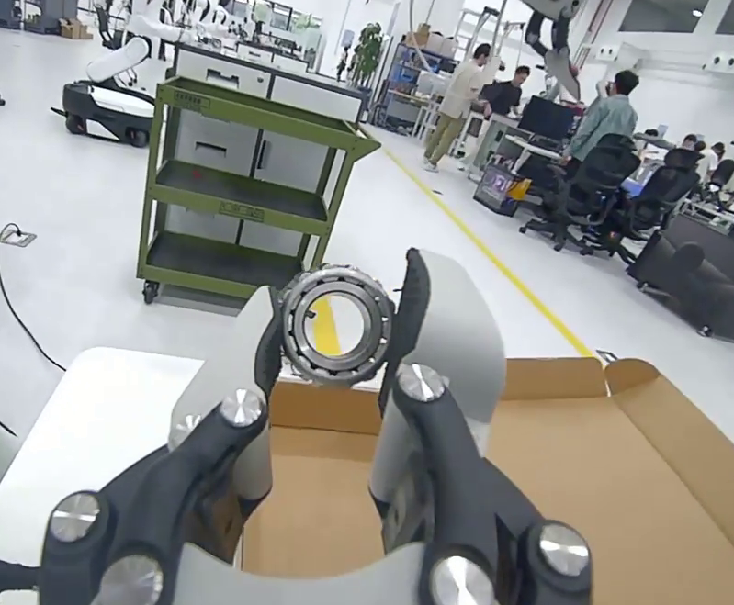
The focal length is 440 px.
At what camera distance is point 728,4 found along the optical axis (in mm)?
4917

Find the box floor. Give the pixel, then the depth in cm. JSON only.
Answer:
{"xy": [656, 581], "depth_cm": 35.9}

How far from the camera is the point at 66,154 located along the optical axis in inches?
91.99

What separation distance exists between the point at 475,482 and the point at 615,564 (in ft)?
1.277

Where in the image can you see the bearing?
(340, 324)

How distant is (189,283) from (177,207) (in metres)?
0.334

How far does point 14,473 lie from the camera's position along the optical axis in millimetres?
354

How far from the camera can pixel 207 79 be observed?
145.7 centimetres

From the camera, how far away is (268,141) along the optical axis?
154.0 cm

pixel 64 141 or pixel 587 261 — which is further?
pixel 587 261

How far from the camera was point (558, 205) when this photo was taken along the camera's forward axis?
3.993 metres

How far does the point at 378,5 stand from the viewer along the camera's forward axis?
5.486 metres

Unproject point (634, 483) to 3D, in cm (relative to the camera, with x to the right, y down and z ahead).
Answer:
(25.2, 17.2, 43.9)

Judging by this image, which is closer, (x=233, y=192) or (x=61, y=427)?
(x=61, y=427)

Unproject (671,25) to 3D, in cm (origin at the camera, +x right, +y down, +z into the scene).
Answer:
(369.6, -335.8, 538.1)

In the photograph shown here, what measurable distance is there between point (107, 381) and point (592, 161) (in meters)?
4.183

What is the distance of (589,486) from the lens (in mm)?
432

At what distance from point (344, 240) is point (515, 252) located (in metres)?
1.498

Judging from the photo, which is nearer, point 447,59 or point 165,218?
point 165,218
